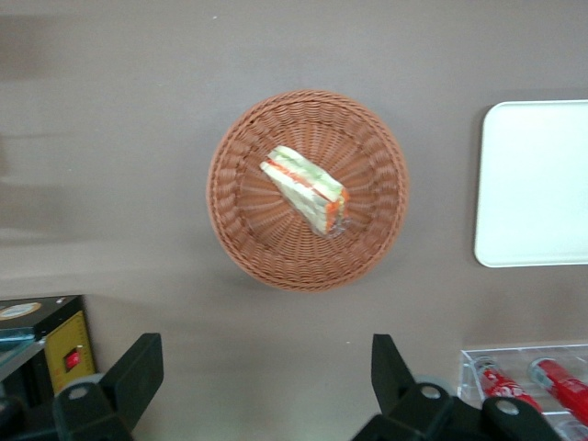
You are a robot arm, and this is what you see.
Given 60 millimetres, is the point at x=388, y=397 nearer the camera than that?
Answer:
No.
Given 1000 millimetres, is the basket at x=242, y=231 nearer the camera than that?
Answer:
Yes.
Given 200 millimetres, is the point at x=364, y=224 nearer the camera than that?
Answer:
No.
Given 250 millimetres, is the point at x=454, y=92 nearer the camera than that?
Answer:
No.
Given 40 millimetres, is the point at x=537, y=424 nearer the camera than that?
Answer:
No.
